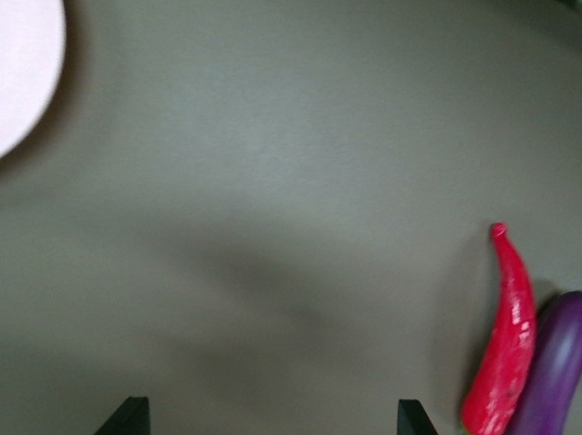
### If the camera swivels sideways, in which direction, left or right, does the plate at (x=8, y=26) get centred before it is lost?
left

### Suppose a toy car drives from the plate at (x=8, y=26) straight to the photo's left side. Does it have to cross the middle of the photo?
no

